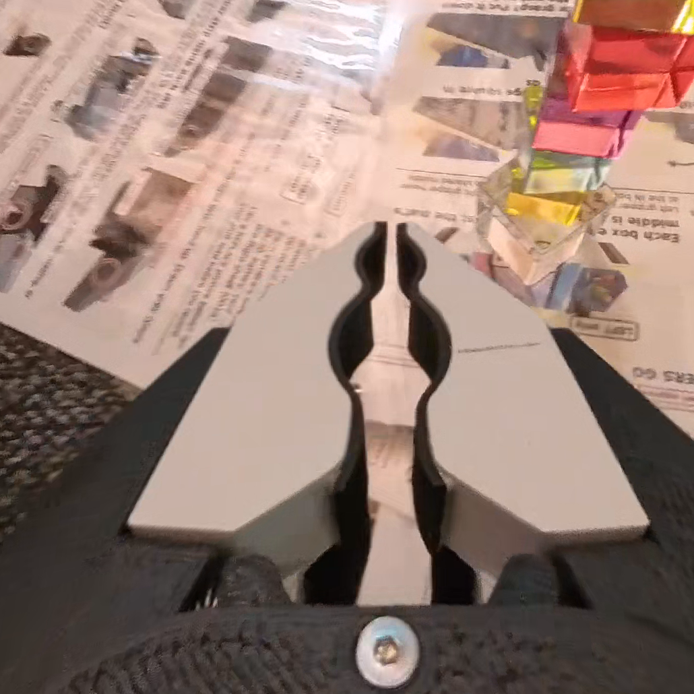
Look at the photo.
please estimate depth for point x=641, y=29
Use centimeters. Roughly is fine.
Its depth is about 10 cm.

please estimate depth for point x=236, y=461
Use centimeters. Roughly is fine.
Its depth is about 8 cm.

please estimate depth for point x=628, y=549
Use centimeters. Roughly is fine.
Its depth is about 6 cm.

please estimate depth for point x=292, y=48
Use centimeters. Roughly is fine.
Its depth is about 28 cm.

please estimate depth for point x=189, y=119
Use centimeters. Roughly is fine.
Its depth is about 28 cm.

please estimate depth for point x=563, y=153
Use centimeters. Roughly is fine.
Its depth is about 15 cm.

